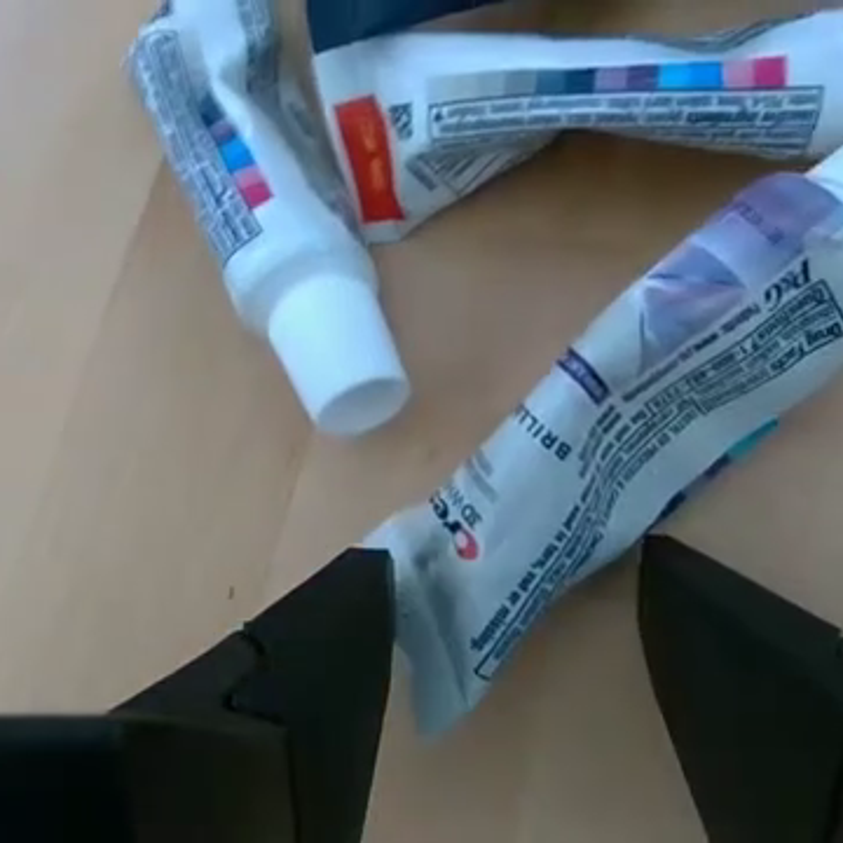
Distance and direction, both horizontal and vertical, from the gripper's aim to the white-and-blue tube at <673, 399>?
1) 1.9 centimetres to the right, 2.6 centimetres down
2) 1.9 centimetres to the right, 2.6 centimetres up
2
